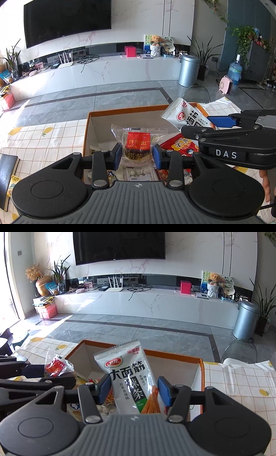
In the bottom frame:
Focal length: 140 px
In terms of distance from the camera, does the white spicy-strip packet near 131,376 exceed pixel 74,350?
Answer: no
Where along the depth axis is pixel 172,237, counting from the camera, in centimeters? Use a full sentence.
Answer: In camera coordinates, pixel 172,237 has a depth of 121.2 centimeters.
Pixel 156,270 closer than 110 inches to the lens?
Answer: yes
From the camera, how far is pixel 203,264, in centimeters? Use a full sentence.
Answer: The z-distance from the camera to pixel 203,264 is 130.8 centimeters.
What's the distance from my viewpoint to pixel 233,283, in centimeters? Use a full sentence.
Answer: Pixel 233,283 has a depth from the camera of 125.5 centimeters.
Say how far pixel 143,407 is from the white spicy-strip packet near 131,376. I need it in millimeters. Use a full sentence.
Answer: Pixel 143,407 and the white spicy-strip packet near 131,376 sit about 33 millimeters from each other.
